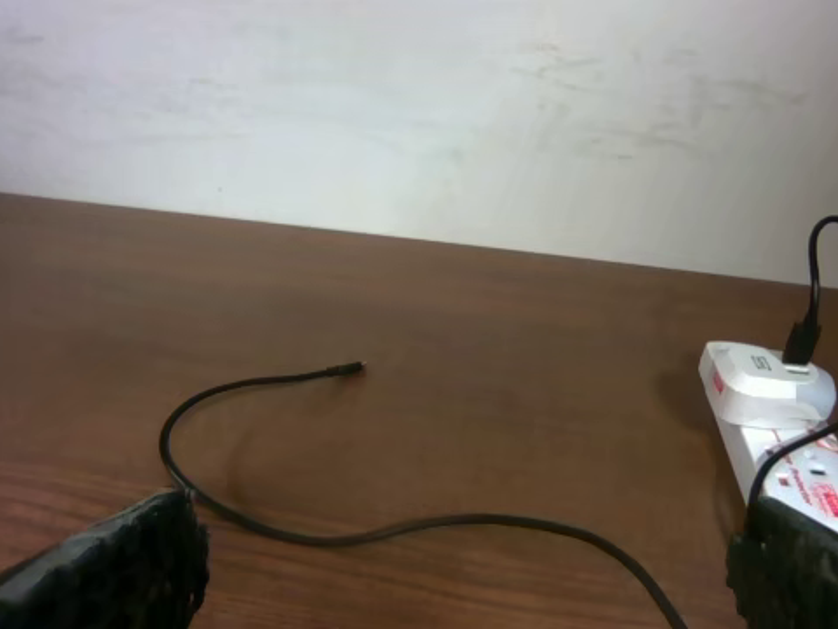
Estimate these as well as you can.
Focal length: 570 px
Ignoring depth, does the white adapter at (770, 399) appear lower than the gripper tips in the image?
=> no
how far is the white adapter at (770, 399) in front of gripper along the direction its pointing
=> 21.3 cm
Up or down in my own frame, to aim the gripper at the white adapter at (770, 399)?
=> down
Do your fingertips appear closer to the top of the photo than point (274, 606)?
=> yes
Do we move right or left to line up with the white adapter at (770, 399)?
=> right
